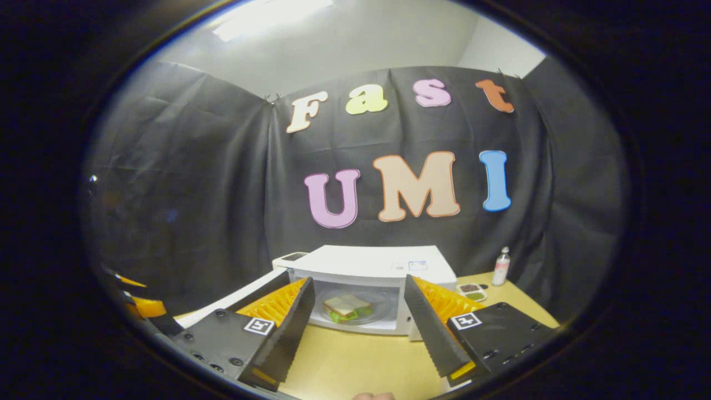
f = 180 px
> What's the camera depth reading for pixel <233, 171>? Round it. Tell me briefly.
The camera is 82 centimetres from pixel <233, 171>.
> Let me know the depth of pixel <426, 124>. Round it. Tell me briefly.
Around 74 centimetres.
> Is pixel <214, 193> nearer the camera than pixel <347, 276> is?
No
> Estimate depth: pixel <451, 128>. Round it. Tell me briefly.
I'd estimate 70 centimetres.
> Tell me if pixel <401, 228> is beyond 40 centimetres from the camera.
Yes
> Pixel <426, 124> and pixel <347, 276>: distance? Round it. Tell me briefly.
Just about 80 centimetres.
> How far would I have to move to get from pixel <331, 211> to pixel <401, 228> in a straight line? Round it. Tell me briefly.
34 centimetres
